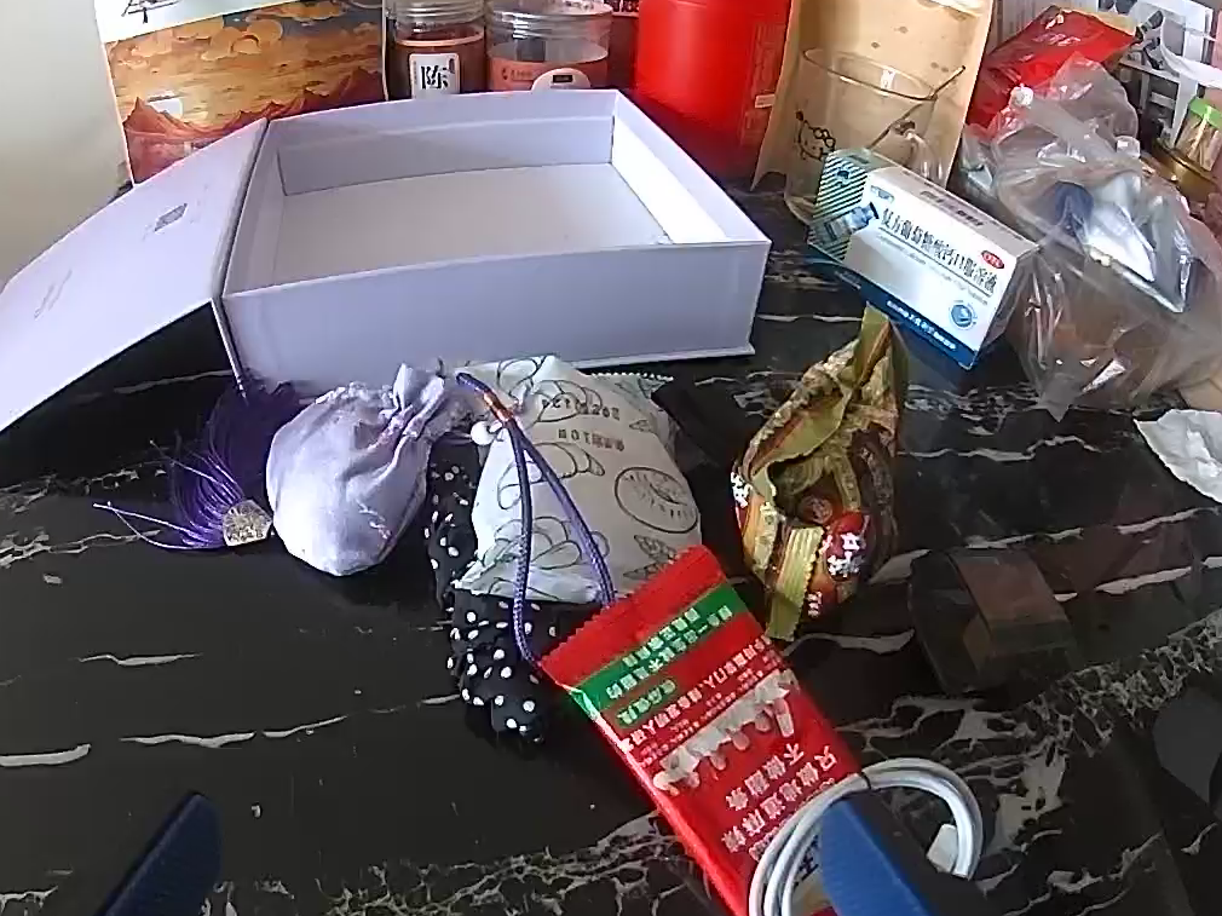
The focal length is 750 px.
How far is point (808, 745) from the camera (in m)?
0.19
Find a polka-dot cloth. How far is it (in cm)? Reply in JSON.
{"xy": [483, 649], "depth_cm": 20.8}
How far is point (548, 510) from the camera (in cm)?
20.4
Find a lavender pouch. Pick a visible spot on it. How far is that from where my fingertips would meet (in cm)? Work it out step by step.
Where the fingertips would meet: at (520, 762), depth: about 13.1 cm
Lavender pouch: at (358, 472), depth: about 22.4 cm
Ahead = object depth - fingertip depth = 22.4 - 13.1 = 9.3 cm
Right of the fingertips: about -5.0 cm
Down from the fingertips: about -6.4 cm
Straight-line distance = sqrt(ahead^2 + right^2 + down^2) = sqrt(9.3^2 + (-5.0)^2 + (-6.4)^2) = 12.3 cm
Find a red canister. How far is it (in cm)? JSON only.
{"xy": [709, 50], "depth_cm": 37.1}
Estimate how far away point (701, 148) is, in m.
0.43
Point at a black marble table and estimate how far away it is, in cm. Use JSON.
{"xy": [289, 758], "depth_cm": 20.7}
